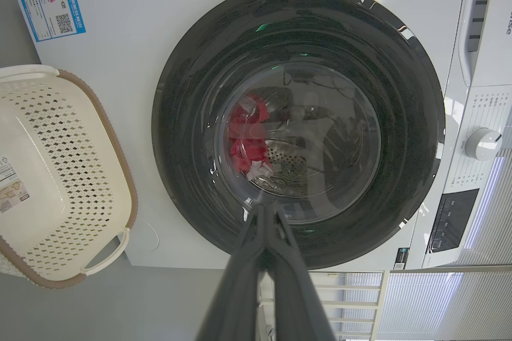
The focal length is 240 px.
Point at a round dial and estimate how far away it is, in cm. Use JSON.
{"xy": [484, 143], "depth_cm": 35.2}
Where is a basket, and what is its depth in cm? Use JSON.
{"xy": [50, 198], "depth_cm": 40.8}
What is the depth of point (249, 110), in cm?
46.6
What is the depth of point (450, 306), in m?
1.400
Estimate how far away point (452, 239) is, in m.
0.456
